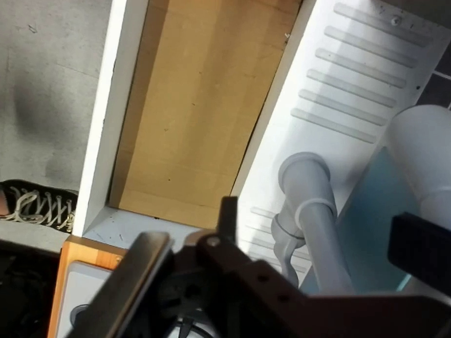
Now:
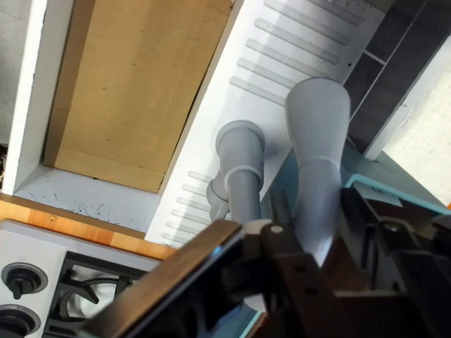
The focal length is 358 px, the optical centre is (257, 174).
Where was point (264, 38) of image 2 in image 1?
[326, 67]
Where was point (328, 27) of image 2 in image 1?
[392, 51]
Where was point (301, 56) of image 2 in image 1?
[365, 82]
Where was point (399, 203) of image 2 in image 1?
out of view
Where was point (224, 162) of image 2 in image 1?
[291, 196]
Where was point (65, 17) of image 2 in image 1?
[131, 65]
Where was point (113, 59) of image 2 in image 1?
[173, 101]
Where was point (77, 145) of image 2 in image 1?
[140, 186]
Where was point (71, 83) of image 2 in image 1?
[134, 127]
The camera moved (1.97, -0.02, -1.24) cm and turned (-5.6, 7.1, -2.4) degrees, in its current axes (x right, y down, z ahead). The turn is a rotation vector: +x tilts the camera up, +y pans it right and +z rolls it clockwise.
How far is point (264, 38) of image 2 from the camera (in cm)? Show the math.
In image 1: (326, 67)
Lens distortion: small
Corrected for the turn = (326, 67) rotated by (5.6, -7.1, 2.4) degrees = (288, 32)
Parallax in x = 288 - 264 = 24 px
Pixels from centre = 288 - 257 = 31 px
Depth = (focal length * move right - pixels from centre * move ahead) / parallax = (358 * 1.97 - 31 * (-1.24)) / 24 = (705.26 - (-38.44)) / 24 = 743.7 / 24 = 31.0 cm
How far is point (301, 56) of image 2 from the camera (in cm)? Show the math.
In image 1: (365, 82)
Lens distortion: small
Corrected for the turn = (365, 82) rotated by (5.6, -7.1, 2.4) degrees = (325, 51)
Parallax in x = 325 - 301 = 24 px
Pixels from centre = 325 - 257 = 68 px
Depth = (focal length * move right - pixels from centre * move ahead) / parallax = (358 * 1.97 - 68 * (-1.24)) / 24 = (705.26 - (-84.32)) / 24 = 789.58 / 24 = 32.9 cm
